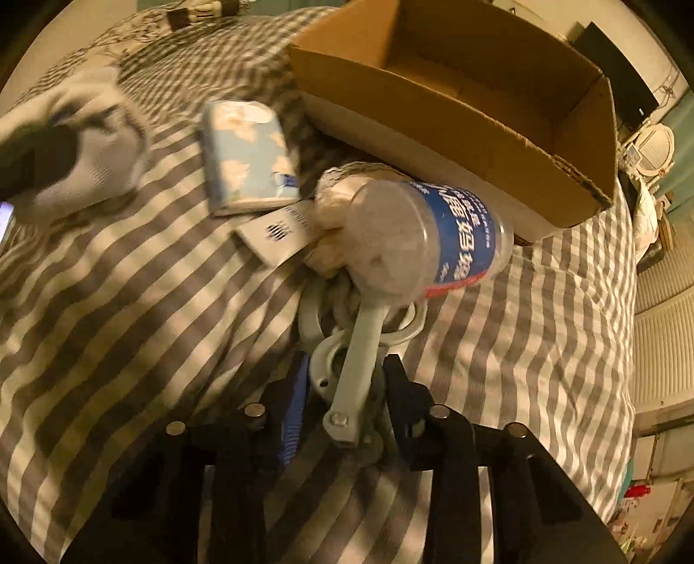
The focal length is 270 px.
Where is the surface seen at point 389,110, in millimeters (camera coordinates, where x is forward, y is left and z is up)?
(123, -24, 100)

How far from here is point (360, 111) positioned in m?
0.136

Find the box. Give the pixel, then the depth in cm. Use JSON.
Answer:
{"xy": [477, 143], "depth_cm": 11.1}

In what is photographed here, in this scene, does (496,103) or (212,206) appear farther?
(496,103)

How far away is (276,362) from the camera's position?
131mm

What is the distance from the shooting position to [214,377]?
11.1 centimetres

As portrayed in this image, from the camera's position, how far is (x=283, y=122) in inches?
6.35

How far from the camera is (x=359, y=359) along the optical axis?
0.104 meters

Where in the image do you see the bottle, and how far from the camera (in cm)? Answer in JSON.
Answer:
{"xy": [416, 239], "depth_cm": 10.5}

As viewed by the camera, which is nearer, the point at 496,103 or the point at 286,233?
the point at 286,233

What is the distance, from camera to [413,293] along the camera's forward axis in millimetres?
115

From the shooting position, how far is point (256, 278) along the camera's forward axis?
5.73 inches

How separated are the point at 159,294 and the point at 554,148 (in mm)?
327

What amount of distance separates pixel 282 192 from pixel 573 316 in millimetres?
203

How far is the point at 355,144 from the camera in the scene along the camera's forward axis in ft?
0.574

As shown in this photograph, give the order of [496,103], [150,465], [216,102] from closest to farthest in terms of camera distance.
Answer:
[150,465] → [216,102] → [496,103]

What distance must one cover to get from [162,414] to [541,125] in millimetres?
379

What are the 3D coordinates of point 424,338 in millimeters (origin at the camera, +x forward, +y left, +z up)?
(137, -42, -26)

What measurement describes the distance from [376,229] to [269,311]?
7.3cm
